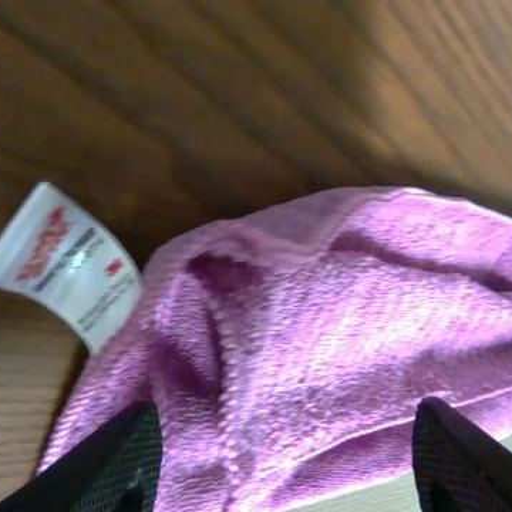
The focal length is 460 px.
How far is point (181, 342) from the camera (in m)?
0.118
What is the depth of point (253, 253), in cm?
11.7
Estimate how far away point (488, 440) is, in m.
0.073
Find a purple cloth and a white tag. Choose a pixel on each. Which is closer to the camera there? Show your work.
Purple cloth: at (346, 305), depth: about 14.3 cm
White tag: at (57, 260), depth: about 10.0 cm
Depths: 10.0 < 14.3
Answer: white tag
